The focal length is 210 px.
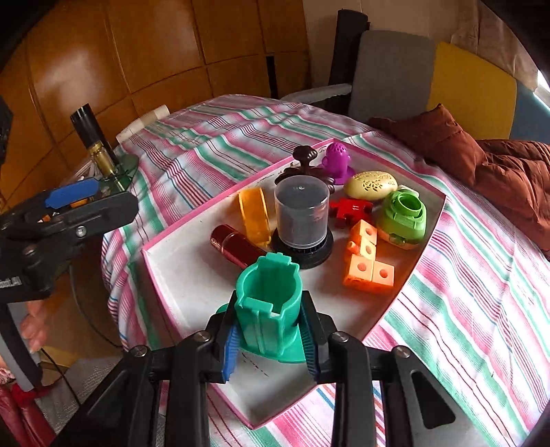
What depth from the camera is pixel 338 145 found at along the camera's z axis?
0.234 m

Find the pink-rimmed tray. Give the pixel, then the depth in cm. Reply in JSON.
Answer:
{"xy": [399, 268], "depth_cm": 16.8}

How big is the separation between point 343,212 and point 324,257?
5.4cm

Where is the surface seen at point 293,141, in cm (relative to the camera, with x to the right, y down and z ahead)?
(4.2, -17.8, 35.2)

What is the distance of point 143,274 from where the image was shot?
0.197 metres

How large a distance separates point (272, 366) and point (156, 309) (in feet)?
0.392

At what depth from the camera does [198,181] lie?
1.006 ft

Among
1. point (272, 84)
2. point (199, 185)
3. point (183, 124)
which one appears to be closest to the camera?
point (199, 185)

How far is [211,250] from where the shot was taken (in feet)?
0.683

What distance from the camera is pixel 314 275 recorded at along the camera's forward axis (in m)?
0.178

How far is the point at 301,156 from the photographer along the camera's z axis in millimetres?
187

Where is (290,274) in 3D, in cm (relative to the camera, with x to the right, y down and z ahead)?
(1.0, 1.7, 9.9)

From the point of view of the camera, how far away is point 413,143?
29.4 centimetres

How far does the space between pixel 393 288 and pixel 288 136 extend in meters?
0.329

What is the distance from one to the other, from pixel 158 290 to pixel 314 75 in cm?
155.8

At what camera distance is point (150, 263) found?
0.593ft

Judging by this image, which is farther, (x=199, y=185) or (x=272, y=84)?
(x=272, y=84)

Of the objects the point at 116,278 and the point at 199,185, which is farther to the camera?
the point at 199,185

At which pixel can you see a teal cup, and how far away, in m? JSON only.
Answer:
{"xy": [266, 306], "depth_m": 0.081}
